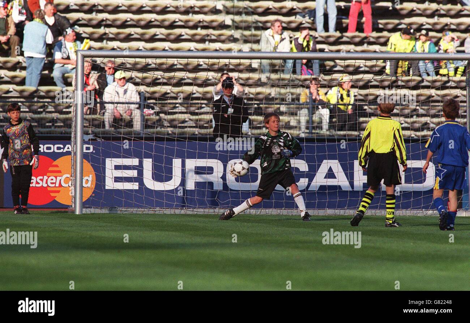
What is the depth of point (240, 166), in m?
10.047
